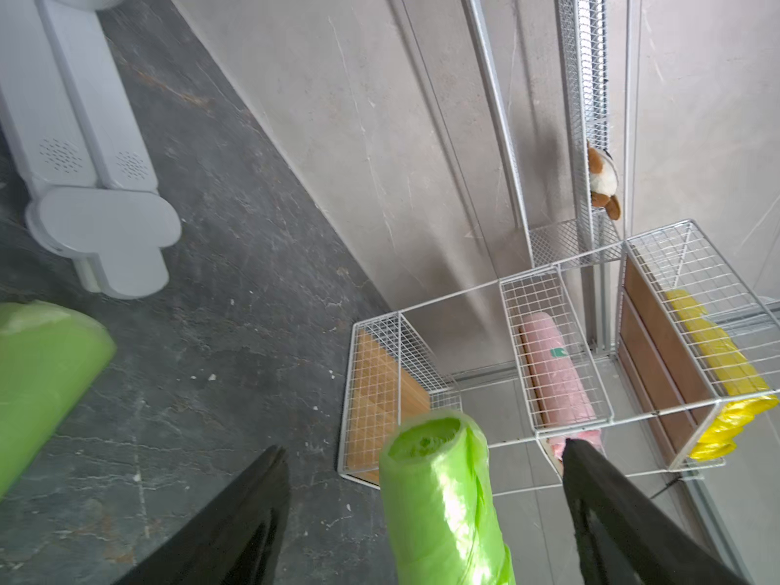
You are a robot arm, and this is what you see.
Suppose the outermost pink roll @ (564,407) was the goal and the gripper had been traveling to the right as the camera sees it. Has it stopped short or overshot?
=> stopped short
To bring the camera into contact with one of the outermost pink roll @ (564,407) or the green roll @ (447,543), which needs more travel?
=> the outermost pink roll
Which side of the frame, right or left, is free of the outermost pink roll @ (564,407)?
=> left
